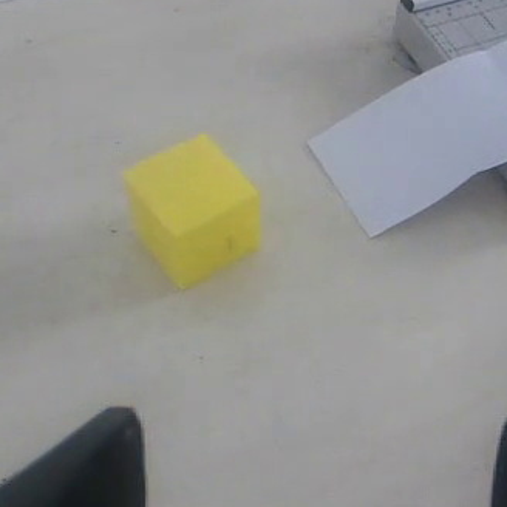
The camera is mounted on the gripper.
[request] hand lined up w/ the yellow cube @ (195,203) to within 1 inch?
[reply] No.
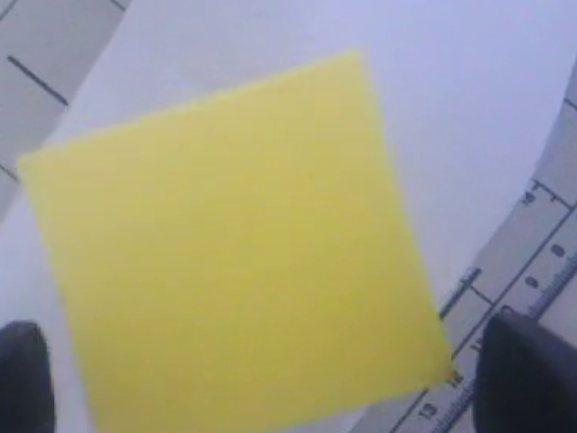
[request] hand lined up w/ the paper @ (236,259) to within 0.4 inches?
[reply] No.
